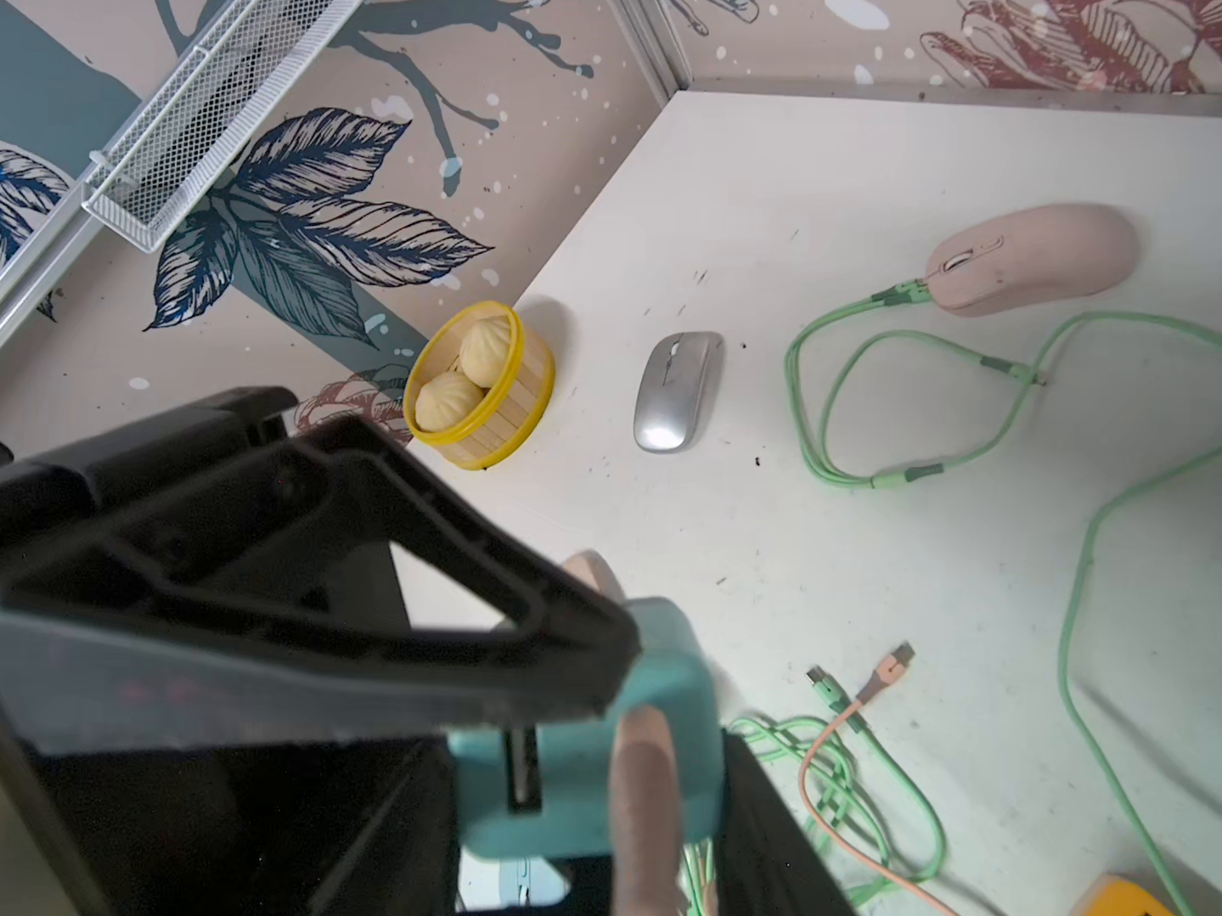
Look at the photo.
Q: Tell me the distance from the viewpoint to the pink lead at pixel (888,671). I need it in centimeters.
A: Approx. 32.8 cm.
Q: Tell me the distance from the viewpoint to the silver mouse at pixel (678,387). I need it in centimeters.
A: Approx. 48.5 cm.
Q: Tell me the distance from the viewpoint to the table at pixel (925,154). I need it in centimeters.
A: Approx. 47.8 cm.
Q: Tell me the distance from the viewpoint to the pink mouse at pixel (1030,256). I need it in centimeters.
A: Approx. 35.8 cm.
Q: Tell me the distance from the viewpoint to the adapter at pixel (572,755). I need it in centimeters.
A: Approx. 8.2 cm.
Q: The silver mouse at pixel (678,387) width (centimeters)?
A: Approx. 5.9 cm.
